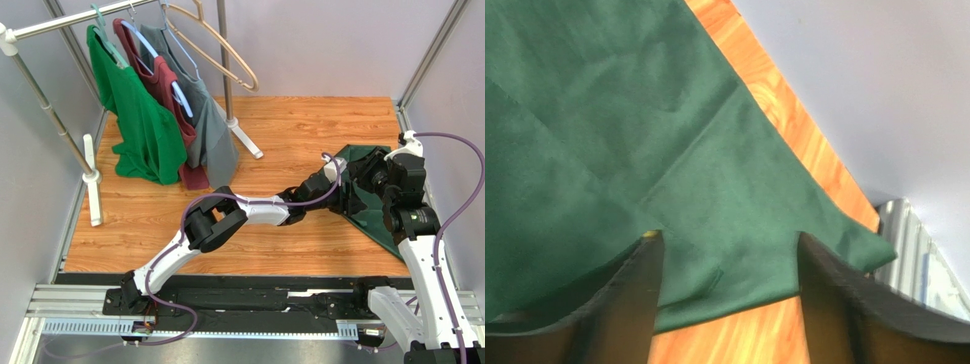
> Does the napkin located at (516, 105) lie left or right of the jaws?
The answer is left.
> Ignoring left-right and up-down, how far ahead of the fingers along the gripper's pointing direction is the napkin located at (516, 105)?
About 56 mm.
